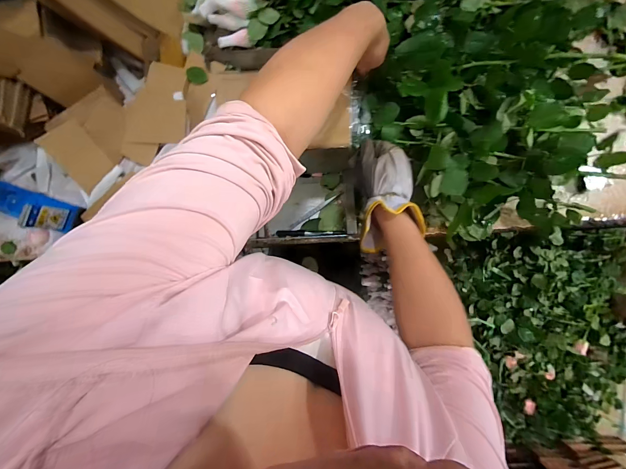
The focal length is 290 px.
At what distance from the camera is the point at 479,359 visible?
13.29 inches

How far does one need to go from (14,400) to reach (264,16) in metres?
0.647

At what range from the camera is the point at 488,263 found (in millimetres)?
1012

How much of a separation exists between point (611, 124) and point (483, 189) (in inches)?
14.33

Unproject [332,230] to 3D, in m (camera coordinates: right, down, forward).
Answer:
(0.041, -0.009, 0.598)

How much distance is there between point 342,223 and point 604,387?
169.7cm

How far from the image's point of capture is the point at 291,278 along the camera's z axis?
294 millimetres

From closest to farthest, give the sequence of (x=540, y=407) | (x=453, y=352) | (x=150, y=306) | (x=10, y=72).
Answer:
(x=150, y=306)
(x=453, y=352)
(x=10, y=72)
(x=540, y=407)

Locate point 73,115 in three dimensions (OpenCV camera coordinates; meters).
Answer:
(-0.486, -0.242, 0.582)

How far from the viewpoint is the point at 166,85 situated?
611 millimetres

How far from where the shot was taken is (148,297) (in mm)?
148

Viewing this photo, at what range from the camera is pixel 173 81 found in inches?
23.94

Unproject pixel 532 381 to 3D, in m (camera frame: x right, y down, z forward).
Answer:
(1.010, 0.680, 1.331)

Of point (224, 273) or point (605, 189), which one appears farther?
point (605, 189)

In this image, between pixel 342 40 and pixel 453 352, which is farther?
pixel 453 352

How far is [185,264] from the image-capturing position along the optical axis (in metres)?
0.172

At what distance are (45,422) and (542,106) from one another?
57.2cm

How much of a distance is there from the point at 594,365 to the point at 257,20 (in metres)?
1.945

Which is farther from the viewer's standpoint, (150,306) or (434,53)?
(434,53)

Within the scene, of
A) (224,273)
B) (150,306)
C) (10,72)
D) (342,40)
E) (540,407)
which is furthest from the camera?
(540,407)

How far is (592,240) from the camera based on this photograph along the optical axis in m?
1.004

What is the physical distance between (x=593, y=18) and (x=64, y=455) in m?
0.790

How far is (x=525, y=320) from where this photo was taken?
101.1cm
